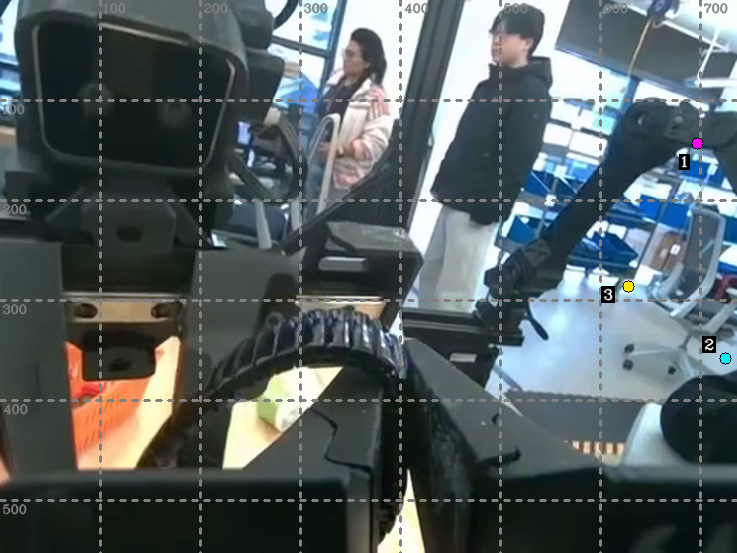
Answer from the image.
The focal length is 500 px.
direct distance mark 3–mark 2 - 2.18 m
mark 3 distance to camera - 5.58 m
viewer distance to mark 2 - 3.49 m
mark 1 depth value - 0.61 m
